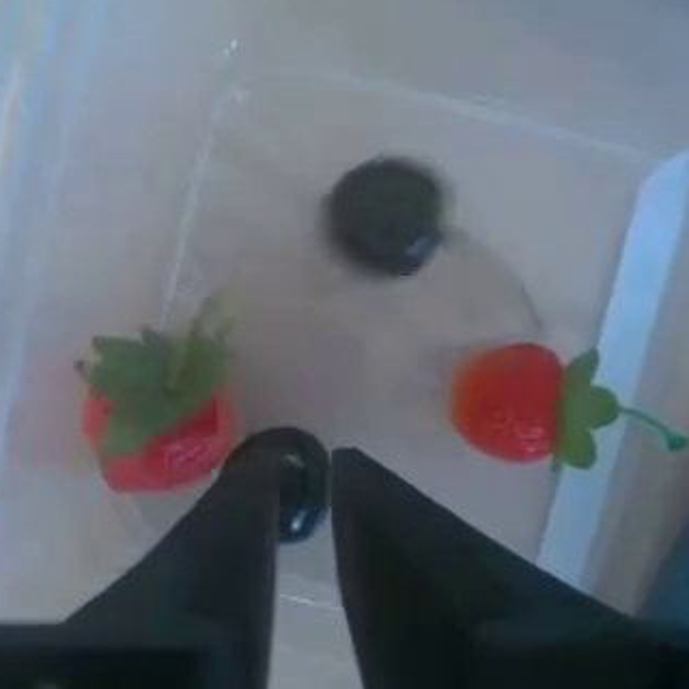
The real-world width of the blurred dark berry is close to 2.7 cm.
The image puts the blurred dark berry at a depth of 16.1 cm.
